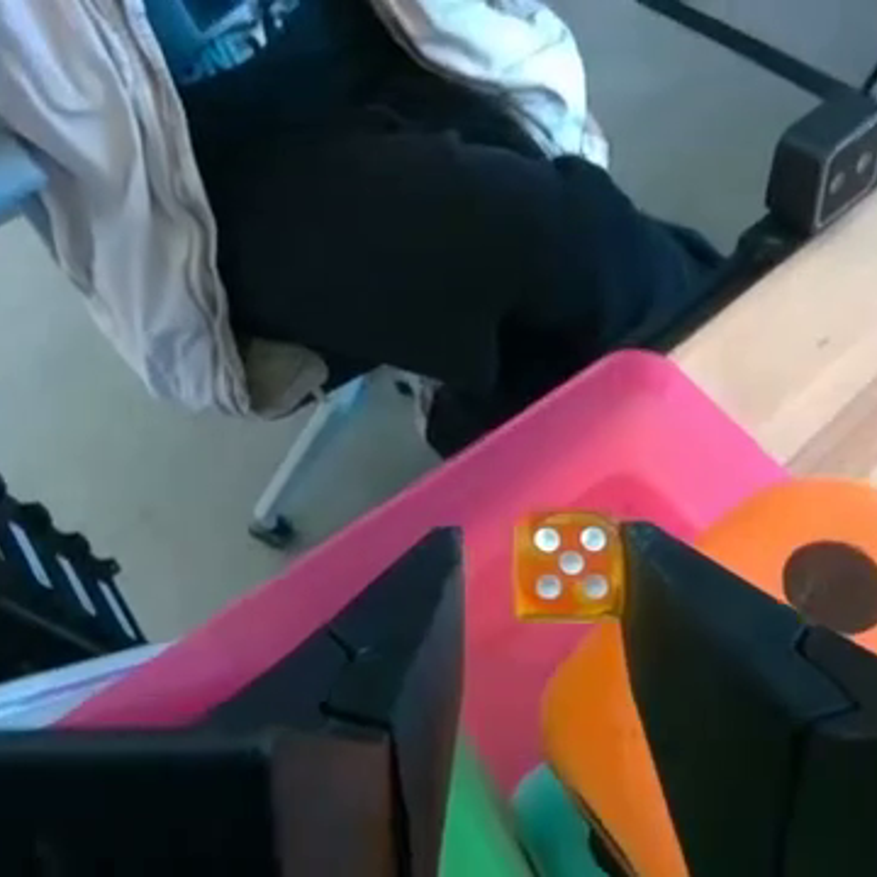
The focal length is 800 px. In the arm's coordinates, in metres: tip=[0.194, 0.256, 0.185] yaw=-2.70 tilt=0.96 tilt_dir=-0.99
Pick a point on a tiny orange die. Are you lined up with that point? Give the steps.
Tiny orange die: at (568, 566)
Spot straight below the gripper: (558, 570)
Gap right in the image ≈ 0.002 m
Gap up in the image ≈ -0.001 m
Image right, in the arm's axes = (cos(yaw), sin(yaw)) = (cos(-2.70), sin(-2.70)) = (-0.904, -0.427)
Image up, in the arm's axes = (-sin(yaw), cos(yaw)) = (0.427, -0.904)
Move = gap right · image right + gap up · image up = 0.002 · (-0.904, -0.427) + (-0.001) · (0.427, -0.904) = (-0.002, 0.000) m
Target = tip + move = (0.194, 0.256) + (-0.002, 0.000) = (0.192, 0.256) m
Distance to move = √((-0.002)² + 0.000²) = 0.002 m
Lined up (within 0.02 m)? 0.002 < 0.02, so yes
